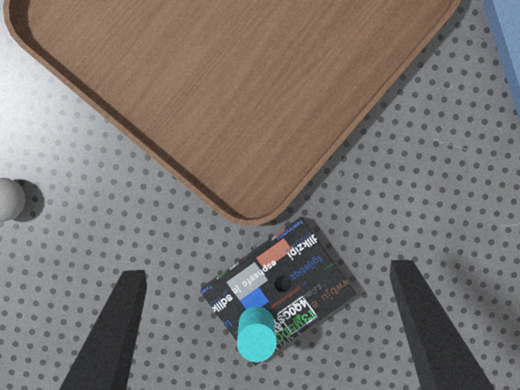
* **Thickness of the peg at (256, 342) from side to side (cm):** 2.2
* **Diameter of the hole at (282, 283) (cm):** 1.0
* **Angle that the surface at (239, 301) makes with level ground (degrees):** 0
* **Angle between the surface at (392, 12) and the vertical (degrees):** 90
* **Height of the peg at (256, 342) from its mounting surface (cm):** 3.7
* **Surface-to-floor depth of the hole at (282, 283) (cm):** 0.9
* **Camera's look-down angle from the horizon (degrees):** 85
